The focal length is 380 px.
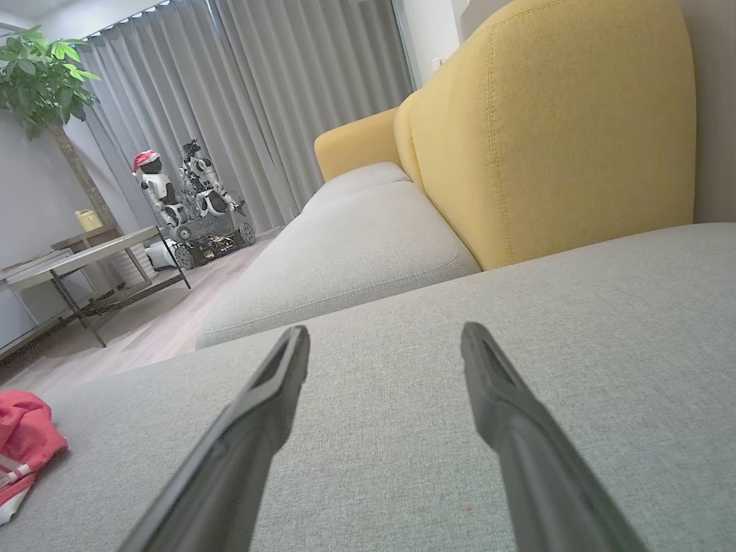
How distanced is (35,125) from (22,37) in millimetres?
601

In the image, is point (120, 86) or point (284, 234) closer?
point (284, 234)

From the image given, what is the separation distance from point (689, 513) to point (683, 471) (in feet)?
0.07

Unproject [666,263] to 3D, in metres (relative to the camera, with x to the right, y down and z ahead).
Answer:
(0.287, -0.013, 0.351)

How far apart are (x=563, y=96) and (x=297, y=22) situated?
3.58 metres

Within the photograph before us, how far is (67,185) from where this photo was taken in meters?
3.08

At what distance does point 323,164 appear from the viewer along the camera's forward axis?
2.97m

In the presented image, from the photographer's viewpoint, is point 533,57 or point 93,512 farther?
point 533,57

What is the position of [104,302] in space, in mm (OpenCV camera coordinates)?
(-1961, 199, 2833)

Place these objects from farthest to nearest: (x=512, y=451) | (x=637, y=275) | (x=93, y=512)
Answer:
(x=637, y=275)
(x=93, y=512)
(x=512, y=451)

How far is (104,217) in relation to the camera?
312.2 centimetres

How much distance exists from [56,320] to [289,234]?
2.08m

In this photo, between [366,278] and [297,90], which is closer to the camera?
[366,278]

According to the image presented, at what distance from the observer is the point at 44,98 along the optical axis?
2.81 metres

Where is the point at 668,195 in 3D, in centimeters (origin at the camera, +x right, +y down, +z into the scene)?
(43.2, -11.6, 52.9)

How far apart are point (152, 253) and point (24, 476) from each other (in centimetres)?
358.5

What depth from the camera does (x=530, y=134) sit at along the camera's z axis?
51.0 cm

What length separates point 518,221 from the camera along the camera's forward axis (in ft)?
1.84

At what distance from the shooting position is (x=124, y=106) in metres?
3.58

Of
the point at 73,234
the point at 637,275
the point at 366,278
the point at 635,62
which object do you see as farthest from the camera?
the point at 73,234

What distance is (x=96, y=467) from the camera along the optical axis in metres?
0.32

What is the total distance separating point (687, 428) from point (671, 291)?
0.16m

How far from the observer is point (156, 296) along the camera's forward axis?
8.808 ft
